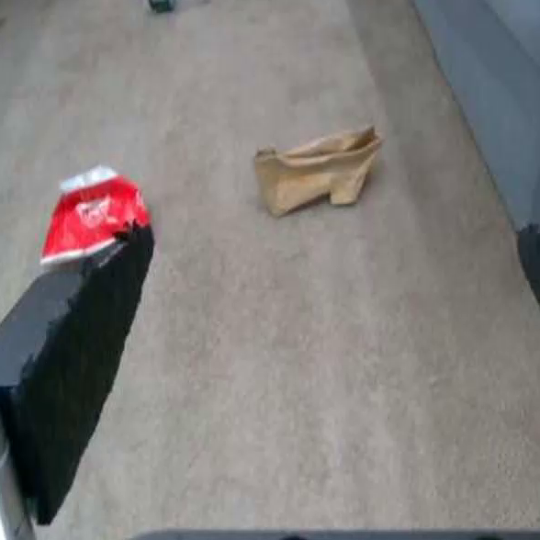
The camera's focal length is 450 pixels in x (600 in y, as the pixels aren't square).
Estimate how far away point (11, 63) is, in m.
1.100
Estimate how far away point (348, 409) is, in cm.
48.8
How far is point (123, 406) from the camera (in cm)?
52.9
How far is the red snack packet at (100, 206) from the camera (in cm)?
64.5
